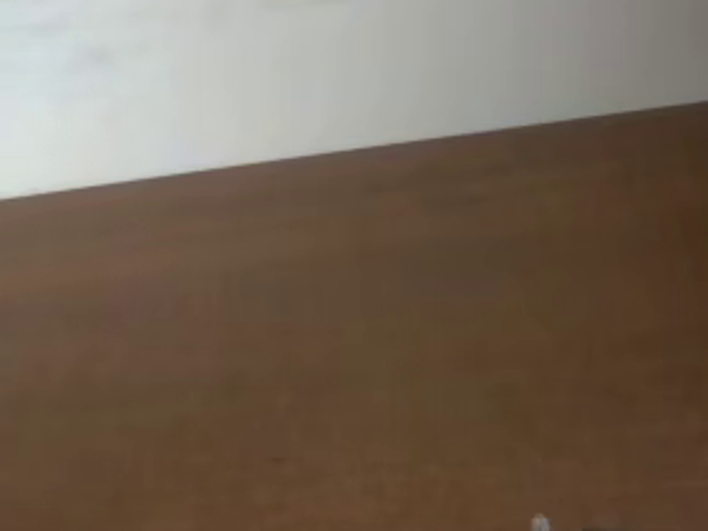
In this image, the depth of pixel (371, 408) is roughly 0.376 m.
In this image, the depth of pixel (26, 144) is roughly 0.586 m.
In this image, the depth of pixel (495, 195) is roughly 0.553 m.
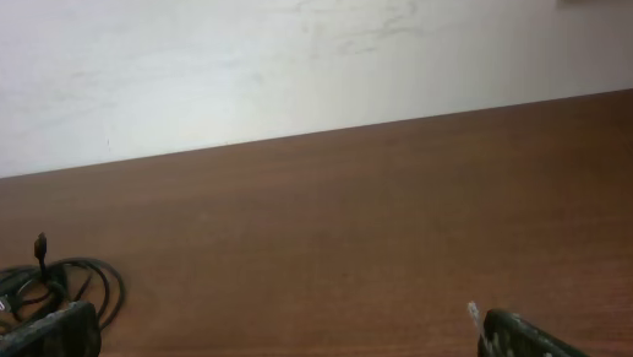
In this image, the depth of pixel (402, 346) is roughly 0.279 m.
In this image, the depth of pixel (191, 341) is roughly 0.304 m.
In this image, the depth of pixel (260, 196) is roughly 0.483 m.
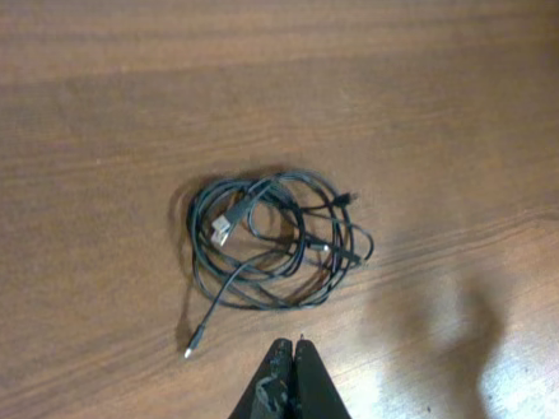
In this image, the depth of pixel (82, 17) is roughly 0.406 m.
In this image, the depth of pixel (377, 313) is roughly 0.432 m.
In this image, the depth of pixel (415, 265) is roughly 0.464 m.
